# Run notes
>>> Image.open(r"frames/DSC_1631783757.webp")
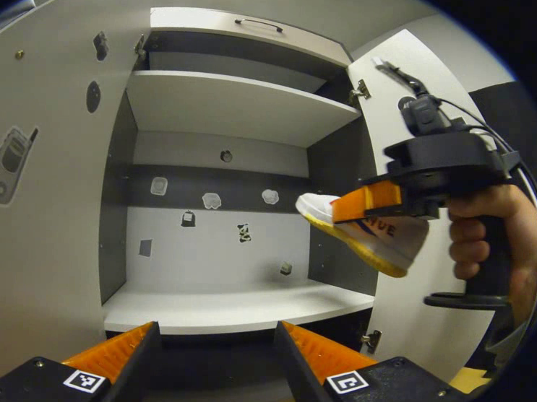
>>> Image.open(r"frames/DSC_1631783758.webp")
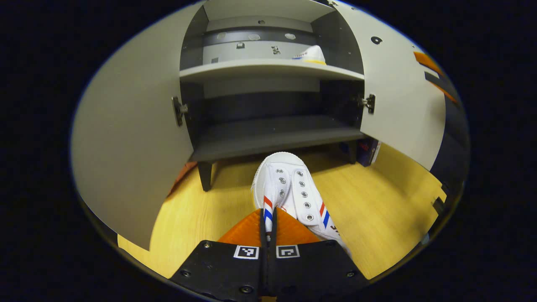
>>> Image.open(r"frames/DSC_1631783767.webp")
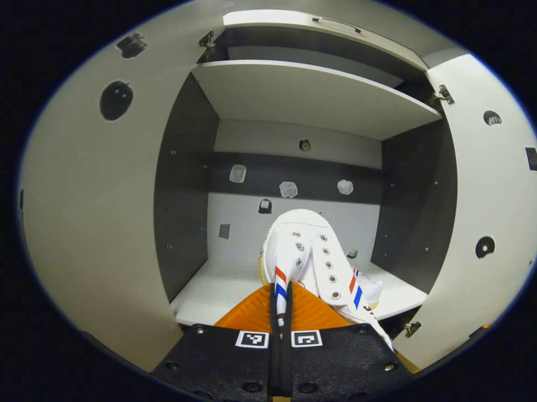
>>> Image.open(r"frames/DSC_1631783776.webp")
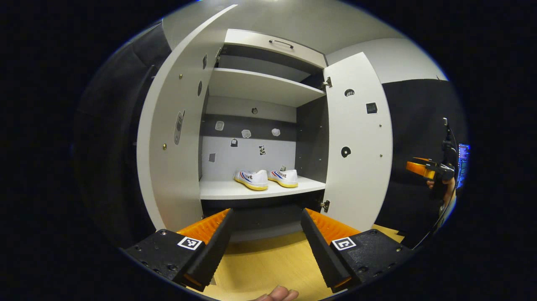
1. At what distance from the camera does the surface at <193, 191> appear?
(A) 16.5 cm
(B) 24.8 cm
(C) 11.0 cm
B
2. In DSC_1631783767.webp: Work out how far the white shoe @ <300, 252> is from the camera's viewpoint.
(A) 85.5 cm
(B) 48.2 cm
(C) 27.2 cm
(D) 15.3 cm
D
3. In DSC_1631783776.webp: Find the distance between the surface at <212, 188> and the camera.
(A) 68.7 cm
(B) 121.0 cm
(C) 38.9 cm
C
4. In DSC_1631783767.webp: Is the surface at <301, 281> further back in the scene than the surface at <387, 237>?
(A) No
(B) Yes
A
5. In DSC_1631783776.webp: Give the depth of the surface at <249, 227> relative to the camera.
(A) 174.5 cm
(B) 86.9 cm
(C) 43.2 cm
C
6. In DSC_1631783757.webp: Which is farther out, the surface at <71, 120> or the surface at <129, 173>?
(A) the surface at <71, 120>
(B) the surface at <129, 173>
B
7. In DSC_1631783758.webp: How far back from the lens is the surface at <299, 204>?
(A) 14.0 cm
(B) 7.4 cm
A
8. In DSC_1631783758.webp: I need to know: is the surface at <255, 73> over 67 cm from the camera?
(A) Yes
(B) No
B
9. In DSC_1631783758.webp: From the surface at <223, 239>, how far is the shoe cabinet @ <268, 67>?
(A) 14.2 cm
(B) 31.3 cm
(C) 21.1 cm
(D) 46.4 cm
B
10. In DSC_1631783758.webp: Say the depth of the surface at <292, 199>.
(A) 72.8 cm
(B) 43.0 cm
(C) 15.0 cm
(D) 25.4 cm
C
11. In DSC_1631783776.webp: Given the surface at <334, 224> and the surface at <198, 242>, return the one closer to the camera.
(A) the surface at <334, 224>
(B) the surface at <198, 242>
B
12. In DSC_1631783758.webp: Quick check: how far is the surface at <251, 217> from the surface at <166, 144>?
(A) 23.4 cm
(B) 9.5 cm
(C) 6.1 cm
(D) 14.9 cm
D
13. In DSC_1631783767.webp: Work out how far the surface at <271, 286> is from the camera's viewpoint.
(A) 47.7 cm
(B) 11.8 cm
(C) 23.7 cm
B
